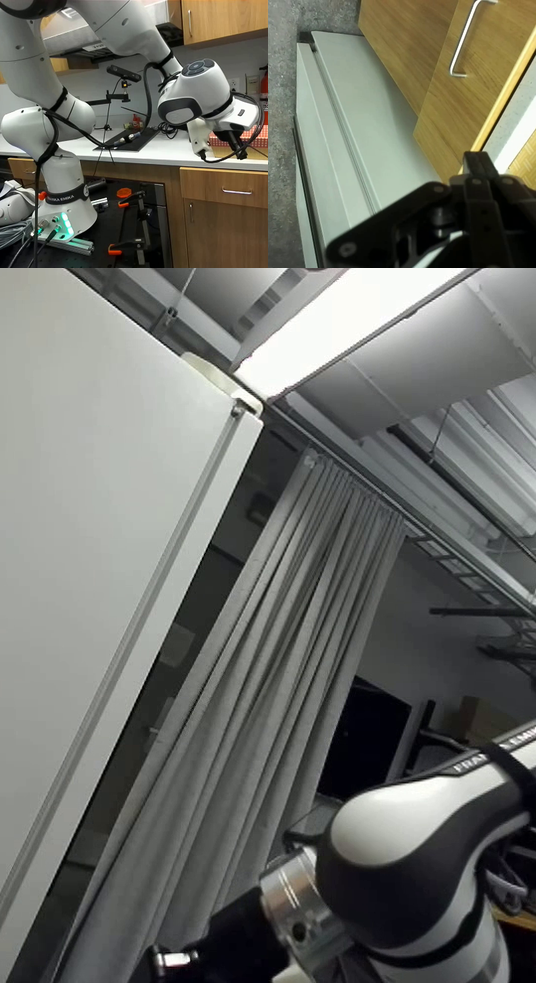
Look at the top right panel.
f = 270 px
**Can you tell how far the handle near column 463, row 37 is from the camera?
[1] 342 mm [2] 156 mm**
[1] 342 mm

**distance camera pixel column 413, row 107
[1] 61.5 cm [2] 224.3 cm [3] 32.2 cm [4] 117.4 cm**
[1] 61.5 cm

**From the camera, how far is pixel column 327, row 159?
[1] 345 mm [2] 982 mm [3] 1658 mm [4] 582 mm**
[4] 582 mm

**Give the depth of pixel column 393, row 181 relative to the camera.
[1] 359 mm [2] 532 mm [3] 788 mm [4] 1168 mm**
[2] 532 mm

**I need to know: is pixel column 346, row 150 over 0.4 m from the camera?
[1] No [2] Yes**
[2] Yes

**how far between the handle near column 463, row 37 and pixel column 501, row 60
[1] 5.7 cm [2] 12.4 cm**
[1] 5.7 cm

